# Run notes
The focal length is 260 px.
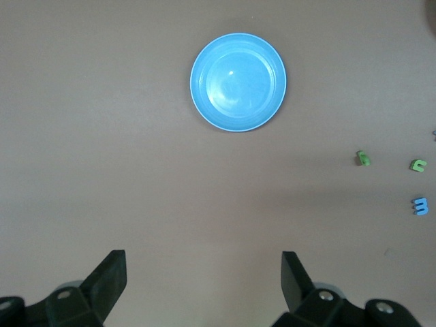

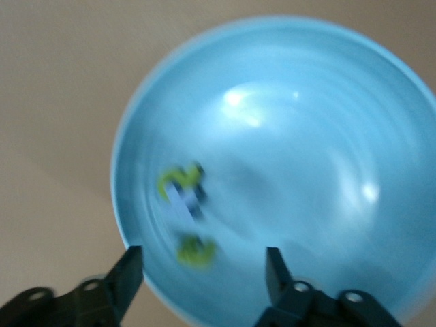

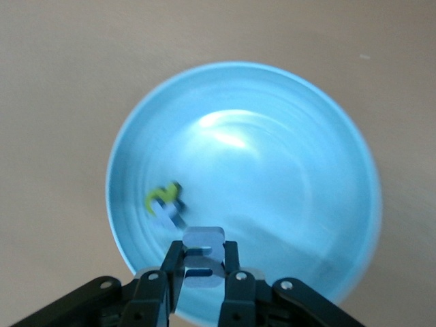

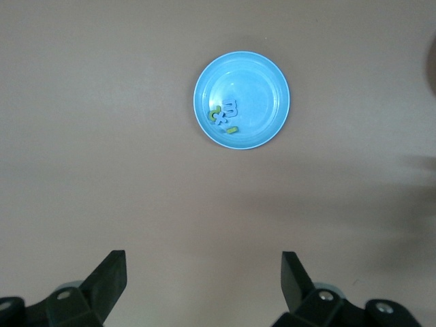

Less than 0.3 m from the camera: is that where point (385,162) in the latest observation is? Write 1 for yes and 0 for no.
0

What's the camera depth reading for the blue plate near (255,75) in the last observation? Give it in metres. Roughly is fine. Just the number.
0.56

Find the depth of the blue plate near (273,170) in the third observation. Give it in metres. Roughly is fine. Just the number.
0.21

